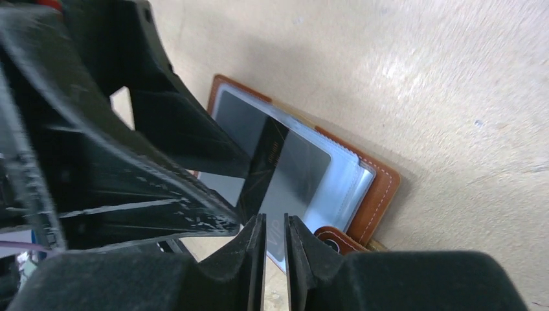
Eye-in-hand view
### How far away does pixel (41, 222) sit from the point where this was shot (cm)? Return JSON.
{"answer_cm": 11.8}

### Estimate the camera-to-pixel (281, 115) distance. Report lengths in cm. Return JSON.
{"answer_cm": 18.1}

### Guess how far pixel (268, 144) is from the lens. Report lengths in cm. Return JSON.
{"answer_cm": 18.8}

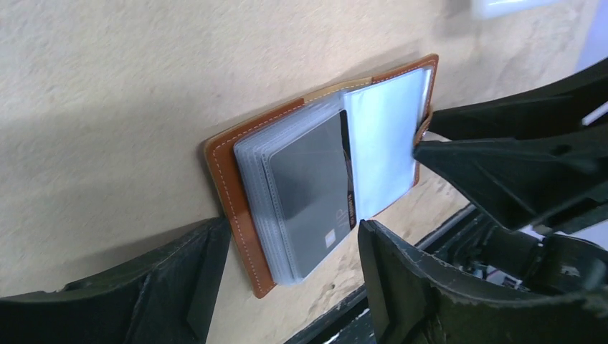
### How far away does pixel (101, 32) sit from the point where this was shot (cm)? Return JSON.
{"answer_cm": 9.7}

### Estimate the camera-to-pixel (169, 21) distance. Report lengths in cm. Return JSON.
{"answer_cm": 10.8}

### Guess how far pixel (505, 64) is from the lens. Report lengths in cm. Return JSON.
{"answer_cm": 31.2}

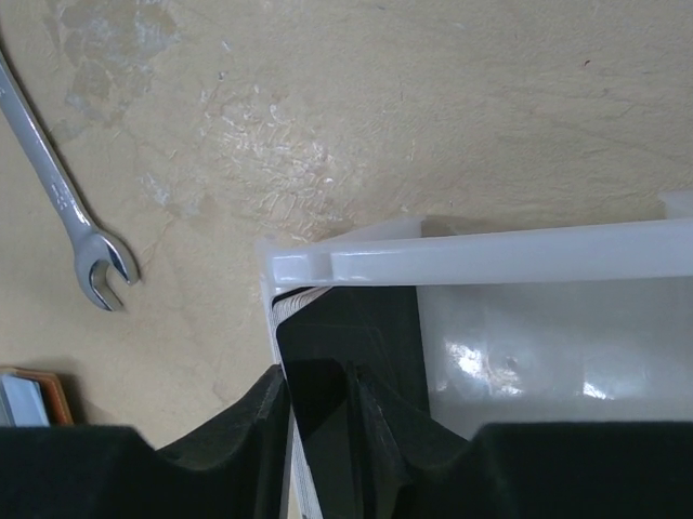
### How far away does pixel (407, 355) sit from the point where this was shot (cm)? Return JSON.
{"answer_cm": 18.3}

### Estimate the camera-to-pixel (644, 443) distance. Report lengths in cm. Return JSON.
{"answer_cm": 3.4}

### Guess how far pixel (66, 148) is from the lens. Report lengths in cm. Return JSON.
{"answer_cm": 26.7}

